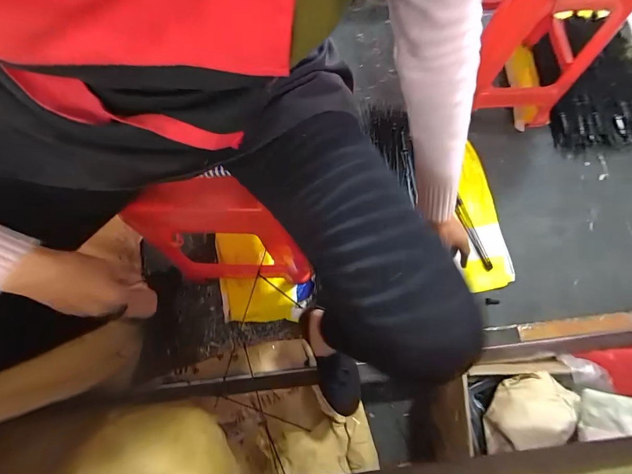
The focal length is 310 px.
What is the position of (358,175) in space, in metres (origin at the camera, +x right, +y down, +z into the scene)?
(0.041, -0.060, 0.298)

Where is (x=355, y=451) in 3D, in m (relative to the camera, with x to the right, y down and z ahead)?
(0.099, 0.535, 0.768)

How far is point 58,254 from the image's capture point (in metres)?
0.317

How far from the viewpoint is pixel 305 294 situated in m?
0.893

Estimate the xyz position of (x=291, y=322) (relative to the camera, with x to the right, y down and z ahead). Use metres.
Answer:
(-0.072, 0.251, 0.901)

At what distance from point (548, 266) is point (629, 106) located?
58.0cm

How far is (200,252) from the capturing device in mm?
934

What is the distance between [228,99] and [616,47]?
1369 millimetres

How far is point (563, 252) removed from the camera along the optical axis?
97.1 centimetres

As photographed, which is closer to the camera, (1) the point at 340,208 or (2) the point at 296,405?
(1) the point at 340,208

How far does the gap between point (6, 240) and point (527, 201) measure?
1.237 meters

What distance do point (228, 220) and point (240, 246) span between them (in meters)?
0.420

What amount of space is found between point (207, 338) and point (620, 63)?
5.157 feet

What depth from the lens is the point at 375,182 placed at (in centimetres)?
29.1

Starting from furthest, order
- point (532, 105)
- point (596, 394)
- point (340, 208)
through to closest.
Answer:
1. point (532, 105)
2. point (596, 394)
3. point (340, 208)

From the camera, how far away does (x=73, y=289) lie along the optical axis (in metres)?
0.341

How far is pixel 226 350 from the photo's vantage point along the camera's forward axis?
0.856 meters

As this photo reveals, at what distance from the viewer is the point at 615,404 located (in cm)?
42.5

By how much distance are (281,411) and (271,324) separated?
22.5 centimetres

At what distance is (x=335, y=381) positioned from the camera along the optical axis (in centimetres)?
63.1

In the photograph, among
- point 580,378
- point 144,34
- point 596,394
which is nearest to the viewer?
point 144,34

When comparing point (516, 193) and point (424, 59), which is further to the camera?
point (516, 193)
